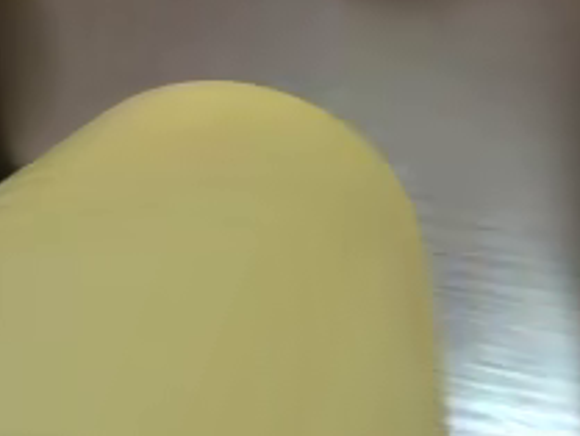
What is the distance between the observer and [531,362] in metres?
0.27

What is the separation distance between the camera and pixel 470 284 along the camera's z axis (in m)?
0.26

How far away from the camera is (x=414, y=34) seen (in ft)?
0.79

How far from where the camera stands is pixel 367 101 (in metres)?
0.25

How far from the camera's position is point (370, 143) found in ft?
0.83

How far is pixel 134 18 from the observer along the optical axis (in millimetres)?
256

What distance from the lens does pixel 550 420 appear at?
0.27 meters

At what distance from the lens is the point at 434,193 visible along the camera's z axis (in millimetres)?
255

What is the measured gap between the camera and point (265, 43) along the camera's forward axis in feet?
0.82
